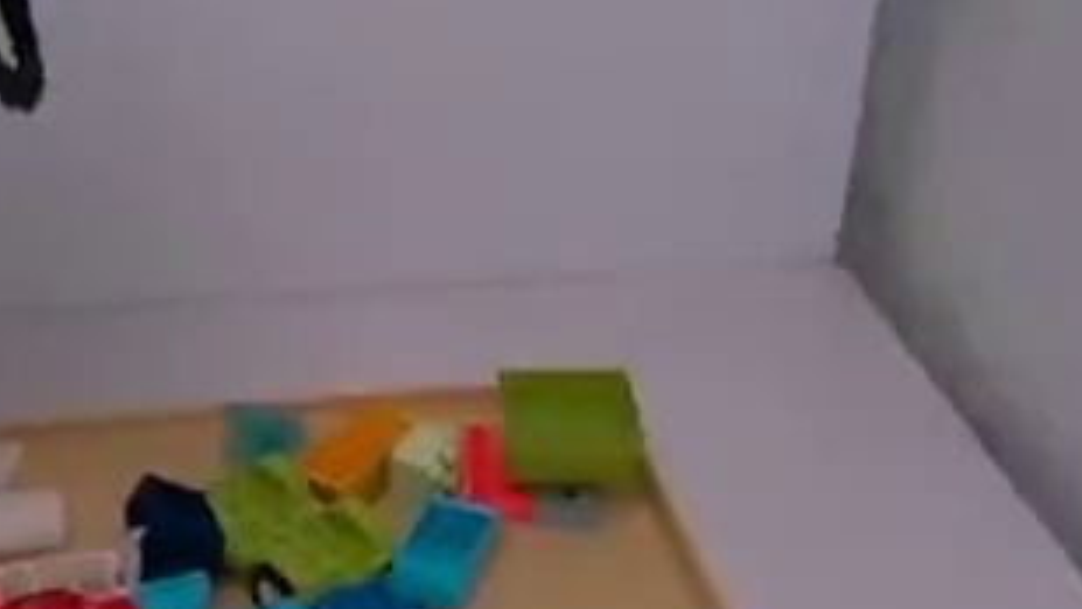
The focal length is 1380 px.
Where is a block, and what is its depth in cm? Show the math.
Location: (572, 421)
Endpoints: (505, 432), (642, 432)
Size in the image = 642 − 505 = 137 px
Physical size ≈ 6.2 cm
Depth = focal length × physical size ÷ size in the image = 1380 × 6.2 ÷ 137 = 62.5 cm
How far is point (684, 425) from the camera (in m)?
0.706
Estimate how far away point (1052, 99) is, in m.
0.648
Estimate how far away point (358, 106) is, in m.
0.780
